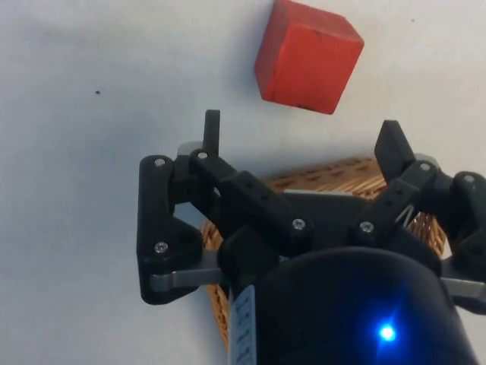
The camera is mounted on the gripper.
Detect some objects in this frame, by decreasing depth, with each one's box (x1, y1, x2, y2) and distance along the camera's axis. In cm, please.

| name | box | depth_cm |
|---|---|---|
| brown wicker basket | [201, 158, 446, 349] | 32.7 |
| red cube block | [254, 0, 364, 114] | 26.9 |

